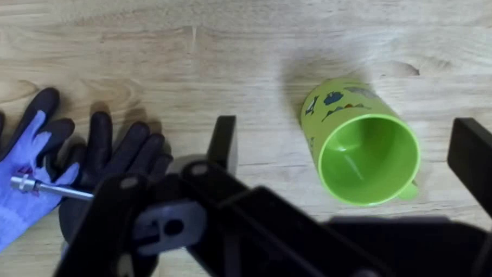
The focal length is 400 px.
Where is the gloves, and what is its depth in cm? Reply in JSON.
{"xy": [3, 206], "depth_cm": 39.0}
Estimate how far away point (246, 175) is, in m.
0.425
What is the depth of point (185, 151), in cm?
41.0
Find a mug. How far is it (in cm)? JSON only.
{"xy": [360, 146], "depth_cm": 40.6}
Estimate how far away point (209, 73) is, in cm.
38.5
